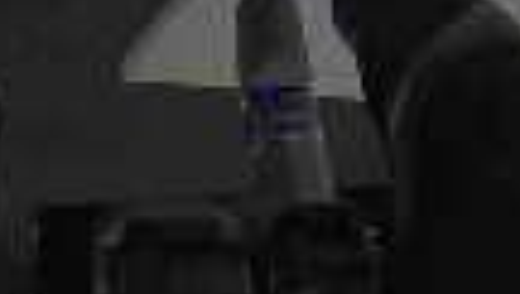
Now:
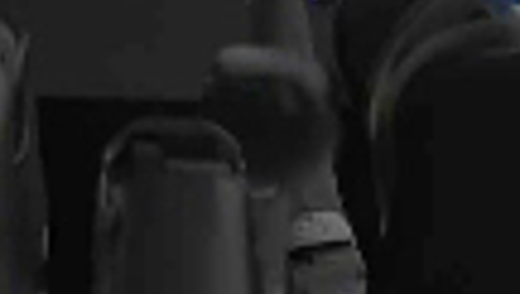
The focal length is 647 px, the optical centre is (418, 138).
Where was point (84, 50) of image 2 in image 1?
[136, 166]
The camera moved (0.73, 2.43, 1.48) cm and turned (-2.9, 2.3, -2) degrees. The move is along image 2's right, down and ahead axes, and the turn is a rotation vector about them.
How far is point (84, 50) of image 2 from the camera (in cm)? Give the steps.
In image 1: (136, 166)
Lens distortion: too large to triangulate
Estimated depth ~ 28.5 cm
